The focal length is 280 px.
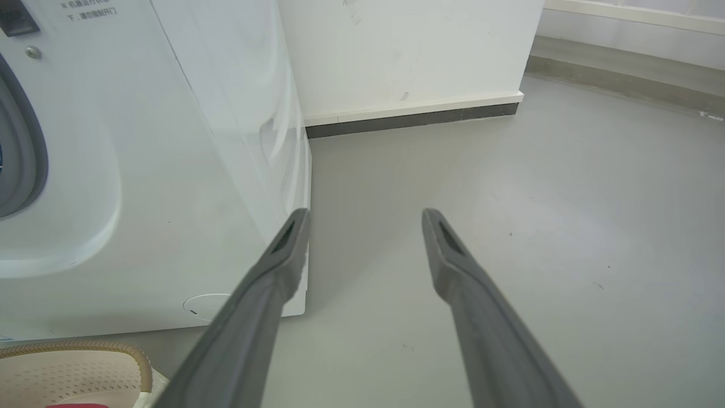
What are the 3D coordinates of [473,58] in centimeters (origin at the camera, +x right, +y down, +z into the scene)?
(32.1, -41.0, 79.2)

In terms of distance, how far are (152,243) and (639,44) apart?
1.719m

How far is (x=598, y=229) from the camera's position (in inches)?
22.73

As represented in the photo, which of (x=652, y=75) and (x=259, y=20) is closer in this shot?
(x=259, y=20)

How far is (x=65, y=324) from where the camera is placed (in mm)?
421

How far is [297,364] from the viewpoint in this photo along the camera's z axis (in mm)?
447

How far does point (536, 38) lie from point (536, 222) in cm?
110.1

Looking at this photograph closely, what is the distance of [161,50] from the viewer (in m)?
0.177

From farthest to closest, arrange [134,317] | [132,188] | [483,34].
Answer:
[483,34] > [134,317] > [132,188]

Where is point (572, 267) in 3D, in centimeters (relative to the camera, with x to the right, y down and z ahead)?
(40.3, 12.8, 52.2)

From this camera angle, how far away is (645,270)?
19.69 inches

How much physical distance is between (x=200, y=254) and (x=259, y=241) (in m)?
0.074

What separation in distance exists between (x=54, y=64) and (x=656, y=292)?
0.842m

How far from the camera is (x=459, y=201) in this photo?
2.206ft

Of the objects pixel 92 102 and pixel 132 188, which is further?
pixel 132 188

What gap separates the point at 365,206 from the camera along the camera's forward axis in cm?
69.1

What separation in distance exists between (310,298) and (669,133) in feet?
3.686

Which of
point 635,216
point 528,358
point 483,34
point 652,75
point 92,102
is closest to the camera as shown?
point 528,358

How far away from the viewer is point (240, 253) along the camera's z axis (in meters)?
0.337

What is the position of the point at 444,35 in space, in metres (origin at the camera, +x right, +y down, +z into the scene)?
(0.226, -0.446, 0.745)

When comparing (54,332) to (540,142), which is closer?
(54,332)

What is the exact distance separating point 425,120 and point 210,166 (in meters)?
0.788

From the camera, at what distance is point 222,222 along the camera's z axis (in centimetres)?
29.6
